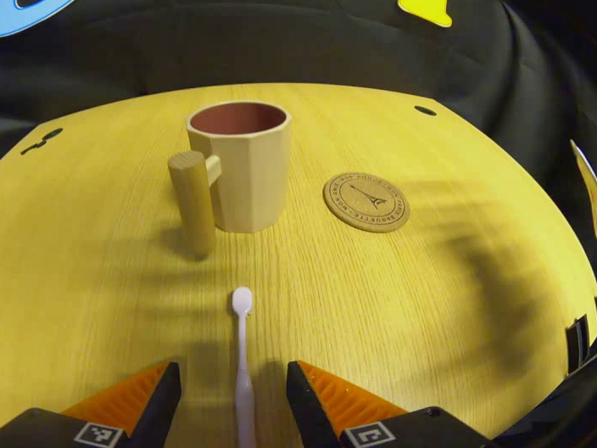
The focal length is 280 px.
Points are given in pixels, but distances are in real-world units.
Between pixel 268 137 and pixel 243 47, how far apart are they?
456mm

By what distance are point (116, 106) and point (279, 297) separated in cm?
58.2

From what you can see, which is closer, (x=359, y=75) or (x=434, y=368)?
(x=434, y=368)

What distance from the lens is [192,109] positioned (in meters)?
0.42

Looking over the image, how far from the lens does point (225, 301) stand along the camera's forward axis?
0.18 m

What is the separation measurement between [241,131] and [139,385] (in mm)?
219

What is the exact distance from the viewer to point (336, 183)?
0.29 m

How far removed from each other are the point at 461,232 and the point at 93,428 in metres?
0.34

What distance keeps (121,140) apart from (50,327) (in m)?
0.33

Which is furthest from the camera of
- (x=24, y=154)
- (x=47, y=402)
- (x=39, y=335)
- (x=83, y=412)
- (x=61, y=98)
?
(x=61, y=98)

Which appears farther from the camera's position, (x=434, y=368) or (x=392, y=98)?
(x=392, y=98)

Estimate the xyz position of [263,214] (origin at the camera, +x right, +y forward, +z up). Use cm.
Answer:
(-2.8, 22.0, 0.9)

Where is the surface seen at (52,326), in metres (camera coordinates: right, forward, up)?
(-0.188, 0.132, -0.090)

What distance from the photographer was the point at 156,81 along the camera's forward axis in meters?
0.47

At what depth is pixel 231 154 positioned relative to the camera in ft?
0.55

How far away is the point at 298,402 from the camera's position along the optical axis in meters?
0.11

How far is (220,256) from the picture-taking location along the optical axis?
0.682 feet

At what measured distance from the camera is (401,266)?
222 millimetres

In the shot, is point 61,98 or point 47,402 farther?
point 61,98

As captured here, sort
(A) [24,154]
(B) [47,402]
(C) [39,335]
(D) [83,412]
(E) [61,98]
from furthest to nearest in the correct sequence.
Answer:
(E) [61,98] > (A) [24,154] > (C) [39,335] > (B) [47,402] > (D) [83,412]

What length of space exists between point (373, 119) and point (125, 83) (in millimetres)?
522

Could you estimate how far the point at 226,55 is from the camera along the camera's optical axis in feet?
1.50

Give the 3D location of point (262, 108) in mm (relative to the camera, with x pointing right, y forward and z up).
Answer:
(-24, 201, 106)
